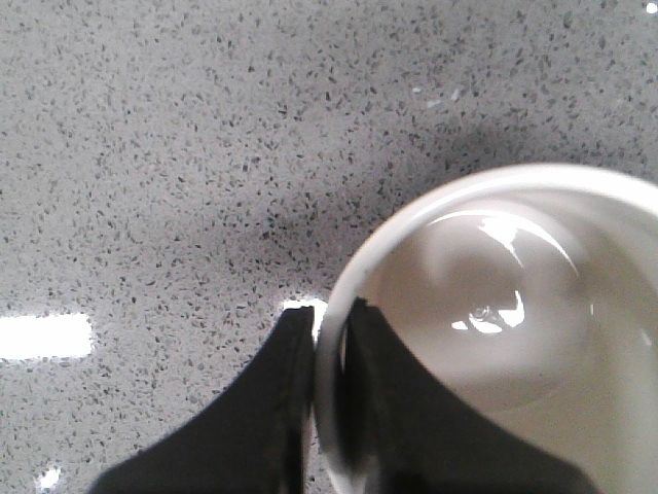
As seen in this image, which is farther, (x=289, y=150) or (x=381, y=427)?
(x=289, y=150)

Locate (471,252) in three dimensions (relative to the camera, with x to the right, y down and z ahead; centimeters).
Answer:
(5.1, 1.0, 18.3)

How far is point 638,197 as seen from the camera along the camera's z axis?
0.105 meters

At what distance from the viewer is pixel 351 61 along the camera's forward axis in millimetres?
193

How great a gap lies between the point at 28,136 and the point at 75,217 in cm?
4.1

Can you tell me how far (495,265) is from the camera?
0.596 ft

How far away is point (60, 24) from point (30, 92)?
0.031m

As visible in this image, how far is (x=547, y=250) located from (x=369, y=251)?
0.306ft

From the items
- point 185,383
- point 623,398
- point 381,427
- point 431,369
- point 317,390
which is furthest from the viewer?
point 185,383

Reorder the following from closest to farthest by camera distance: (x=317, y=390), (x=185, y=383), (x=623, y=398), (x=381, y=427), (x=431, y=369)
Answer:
(x=381, y=427) → (x=317, y=390) → (x=623, y=398) → (x=431, y=369) → (x=185, y=383)

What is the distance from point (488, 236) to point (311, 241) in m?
0.067

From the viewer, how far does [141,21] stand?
206mm

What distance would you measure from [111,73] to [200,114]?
1.67 inches

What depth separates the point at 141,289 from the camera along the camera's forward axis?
0.211 m

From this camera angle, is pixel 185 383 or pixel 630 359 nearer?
pixel 630 359

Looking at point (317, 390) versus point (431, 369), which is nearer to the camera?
point (317, 390)

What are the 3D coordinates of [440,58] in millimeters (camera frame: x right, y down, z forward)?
(41, -61, 187)

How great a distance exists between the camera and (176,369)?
0.689 feet

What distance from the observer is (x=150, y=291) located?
0.210 meters

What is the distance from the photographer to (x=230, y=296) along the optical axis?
205mm

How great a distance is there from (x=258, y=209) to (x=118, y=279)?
6.8cm

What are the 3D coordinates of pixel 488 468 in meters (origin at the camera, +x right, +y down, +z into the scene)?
(0.019, 0.029, 0.061)

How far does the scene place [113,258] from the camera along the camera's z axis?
0.698ft
